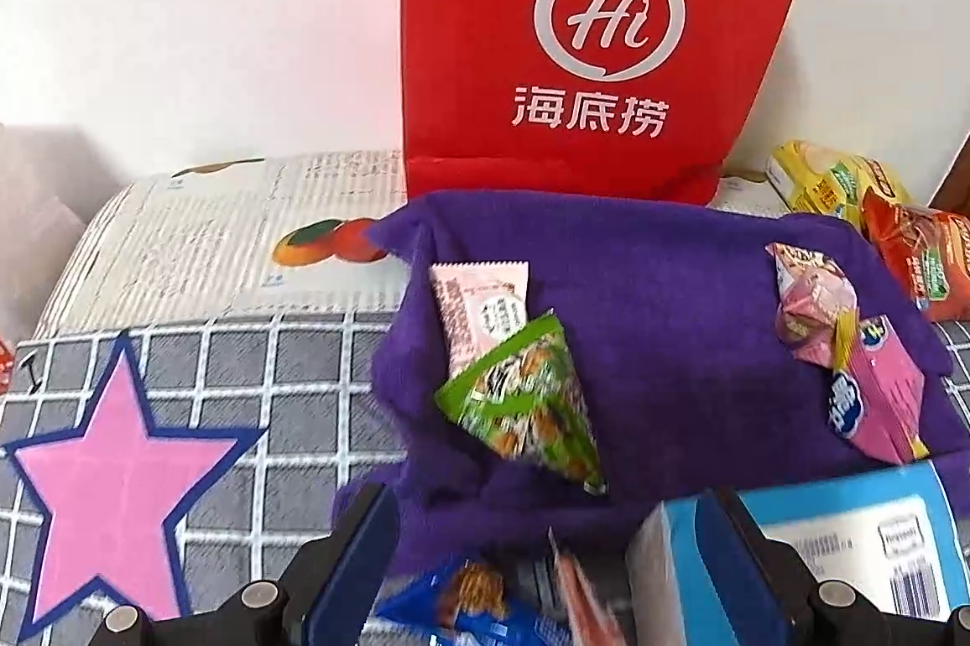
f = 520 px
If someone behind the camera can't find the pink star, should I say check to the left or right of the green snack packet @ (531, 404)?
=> Left.
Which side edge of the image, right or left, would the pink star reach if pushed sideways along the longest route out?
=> Right.
